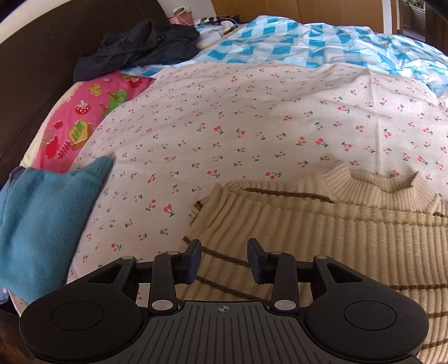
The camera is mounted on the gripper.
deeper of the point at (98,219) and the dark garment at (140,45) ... The dark garment at (140,45)
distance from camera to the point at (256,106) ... 0.33 m
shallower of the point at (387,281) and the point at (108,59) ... The point at (387,281)
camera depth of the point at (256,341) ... 0.04 m
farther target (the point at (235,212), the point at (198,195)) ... The point at (198,195)
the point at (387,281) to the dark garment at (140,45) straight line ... 0.81 m
